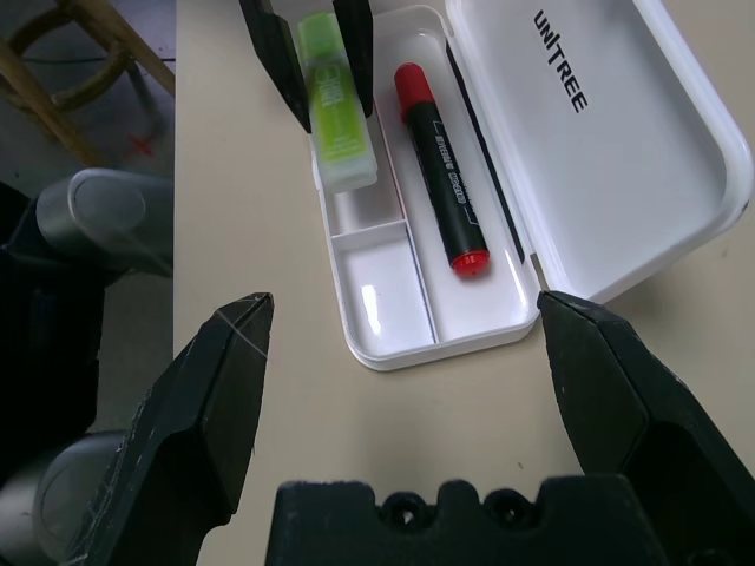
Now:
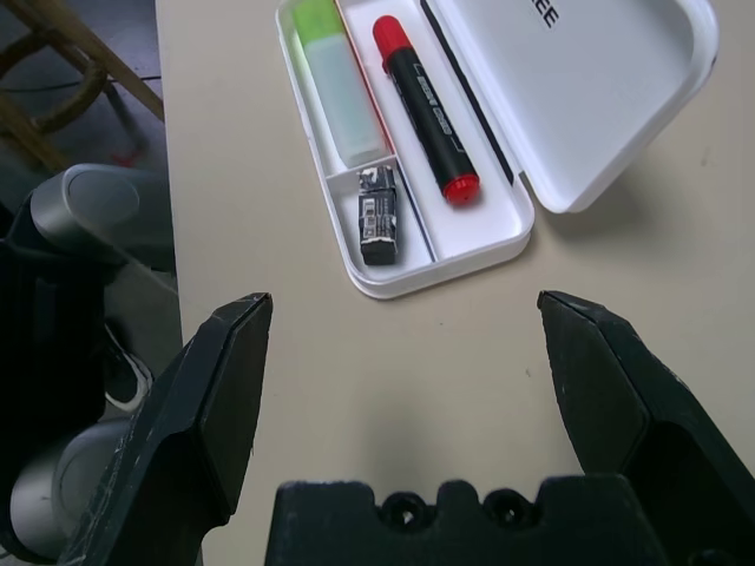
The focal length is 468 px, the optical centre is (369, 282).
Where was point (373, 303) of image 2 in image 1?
[370, 374]
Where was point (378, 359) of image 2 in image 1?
[367, 436]
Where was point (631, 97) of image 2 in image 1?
[655, 215]
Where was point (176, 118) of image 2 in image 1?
[186, 149]
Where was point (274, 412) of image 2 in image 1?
[258, 480]
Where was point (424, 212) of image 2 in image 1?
[429, 286]
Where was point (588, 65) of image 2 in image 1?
[613, 166]
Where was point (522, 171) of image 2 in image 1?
[533, 252]
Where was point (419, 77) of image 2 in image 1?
[437, 136]
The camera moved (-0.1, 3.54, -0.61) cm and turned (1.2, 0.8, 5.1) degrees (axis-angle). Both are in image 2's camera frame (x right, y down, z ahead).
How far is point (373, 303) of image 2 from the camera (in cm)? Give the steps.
Match in image 1: (370, 374)
Lens distortion: small
With the camera's turn undone = (370, 374) rotated by (-1.2, -0.8, -5.1) degrees = (372, 384)
Parallax in y = 384 - 303 = 81 px
Pixels from centre = 384 - 282 = 102 px
Depth = (focal length × move down - pixels from centre × move ahead) / parallax = (468 × 3.54 - 102 × (-0.61)) / 81 = (1656.72 - (-62.22)) / 81 = 1718.94 / 81 = 21.2 cm
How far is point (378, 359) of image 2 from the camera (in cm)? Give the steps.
Match in image 1: (367, 436)
Lens distortion: small
With the camera's turn undone = (367, 436) rotated by (-1.2, -0.8, -5.1) degrees = (375, 447)
Parallax in y = 447 - 359 = 88 px
Pixels from centre = 447 - 282 = 165 px
Depth = (focal length × move down - pixels from centre × move ahead) / parallax = (468 × 3.54 - 165 × (-0.61)) / 88 = (1656.72 - (-100.65)) / 88 = 1757.37 / 88 = 20.0 cm
